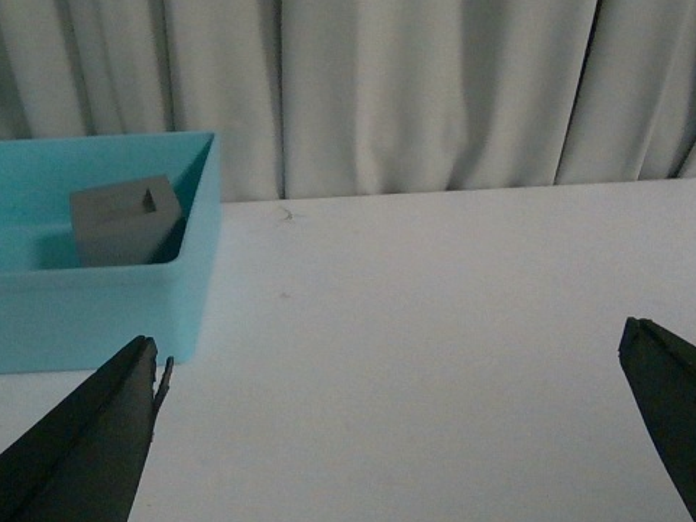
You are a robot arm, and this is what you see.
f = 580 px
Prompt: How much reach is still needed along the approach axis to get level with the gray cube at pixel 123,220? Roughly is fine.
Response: Counting only the direction the gripper points, the gray cube at pixel 123,220 is ahead of the jaw tips by 33 centimetres.

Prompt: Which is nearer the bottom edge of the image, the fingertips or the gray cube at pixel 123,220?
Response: The fingertips are nearer the bottom of the image than the gray cube at pixel 123,220.

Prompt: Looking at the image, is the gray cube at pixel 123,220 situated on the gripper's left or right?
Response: With respect to the fingers, the gray cube at pixel 123,220 is located on the left.

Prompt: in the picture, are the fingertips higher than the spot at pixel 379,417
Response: Yes.

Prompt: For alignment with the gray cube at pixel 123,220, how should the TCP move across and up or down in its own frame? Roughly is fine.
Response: To center the gray cube at pixel 123,220 on the tool axis, the gripper moves 17 centimetres to the left and 18 centimetres down.

